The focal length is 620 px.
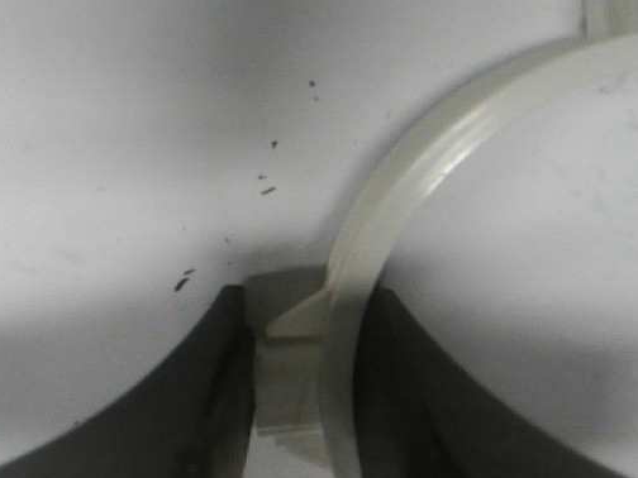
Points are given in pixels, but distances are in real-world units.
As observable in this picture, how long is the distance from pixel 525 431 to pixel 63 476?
52mm

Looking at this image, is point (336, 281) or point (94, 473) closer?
point (94, 473)

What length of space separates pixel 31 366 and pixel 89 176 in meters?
0.041

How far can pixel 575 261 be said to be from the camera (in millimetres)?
127

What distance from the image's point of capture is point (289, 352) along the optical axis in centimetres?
12.1

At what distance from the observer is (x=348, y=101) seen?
118 mm

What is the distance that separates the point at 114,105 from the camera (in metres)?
0.116

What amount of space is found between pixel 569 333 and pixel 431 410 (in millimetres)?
63

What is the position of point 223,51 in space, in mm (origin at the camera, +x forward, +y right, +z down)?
(115, -18, -35)

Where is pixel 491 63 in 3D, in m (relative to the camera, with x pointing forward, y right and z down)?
(0.118, 0.033, -0.034)

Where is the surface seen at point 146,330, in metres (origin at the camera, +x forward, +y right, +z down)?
(0.127, -0.035, 0.018)

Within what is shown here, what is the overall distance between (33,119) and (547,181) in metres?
0.100

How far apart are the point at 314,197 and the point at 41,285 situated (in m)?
0.057

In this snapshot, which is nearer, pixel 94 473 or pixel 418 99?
pixel 94 473

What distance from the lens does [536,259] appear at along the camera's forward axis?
12.7 cm

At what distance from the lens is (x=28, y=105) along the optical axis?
0.115 m

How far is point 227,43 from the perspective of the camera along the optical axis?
0.114 meters

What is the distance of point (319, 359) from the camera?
12.1 cm

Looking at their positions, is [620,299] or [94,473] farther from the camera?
[620,299]

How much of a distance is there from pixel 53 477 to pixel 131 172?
0.068 m

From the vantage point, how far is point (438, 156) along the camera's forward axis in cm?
11.3
